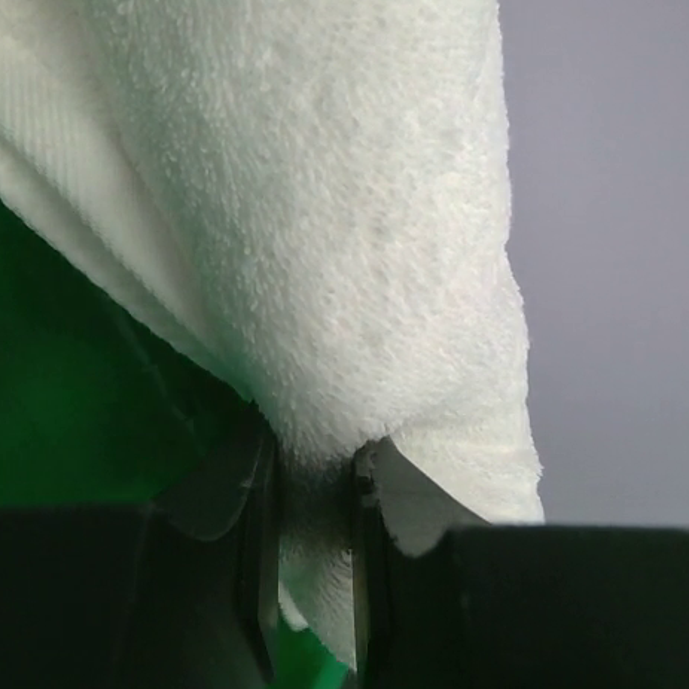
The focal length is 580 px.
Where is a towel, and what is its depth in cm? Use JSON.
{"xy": [267, 162], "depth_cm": 9.1}
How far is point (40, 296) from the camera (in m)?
0.176
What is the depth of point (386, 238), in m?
0.096
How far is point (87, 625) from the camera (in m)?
0.030
